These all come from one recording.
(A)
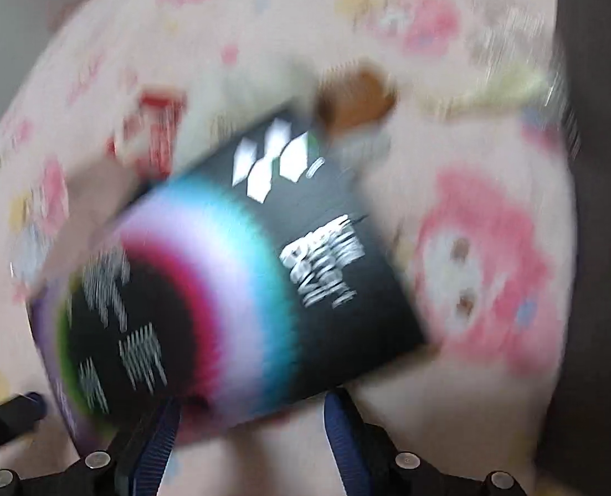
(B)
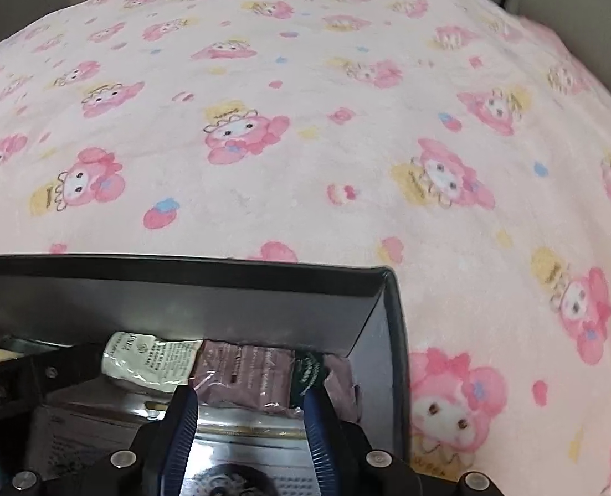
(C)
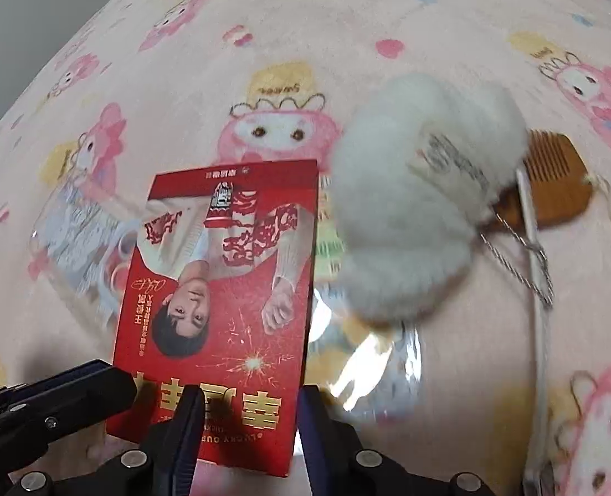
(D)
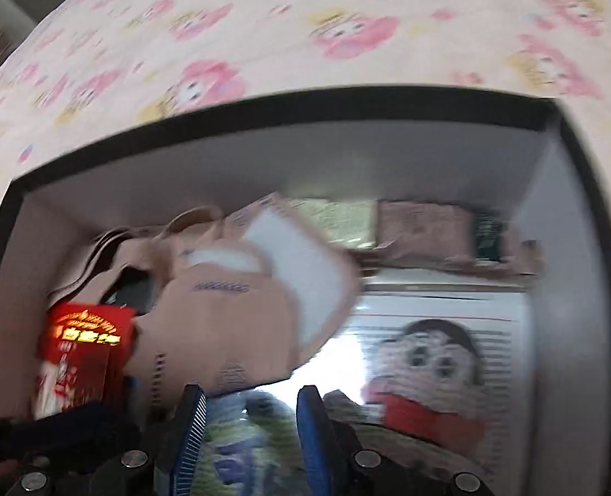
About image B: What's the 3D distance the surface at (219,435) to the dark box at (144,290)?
around 0.075 meters
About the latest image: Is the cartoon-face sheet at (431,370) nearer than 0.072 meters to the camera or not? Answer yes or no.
no
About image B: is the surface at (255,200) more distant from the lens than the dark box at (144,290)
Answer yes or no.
yes
